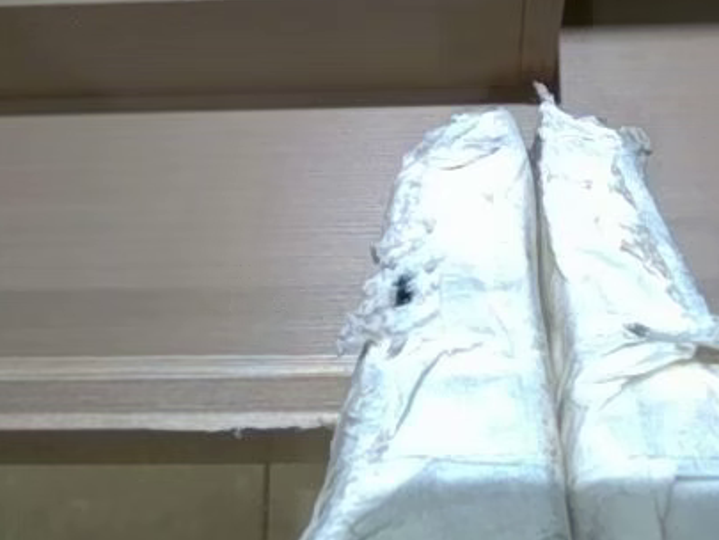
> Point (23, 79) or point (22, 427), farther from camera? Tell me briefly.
That would be point (23, 79).
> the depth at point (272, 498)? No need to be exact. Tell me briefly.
It's 33in away.
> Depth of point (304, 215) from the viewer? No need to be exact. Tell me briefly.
The camera is 24in from point (304, 215).
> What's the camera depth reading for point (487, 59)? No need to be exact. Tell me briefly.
Somewhere near 23in.
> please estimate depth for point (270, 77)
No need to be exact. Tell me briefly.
I'd say 24in.
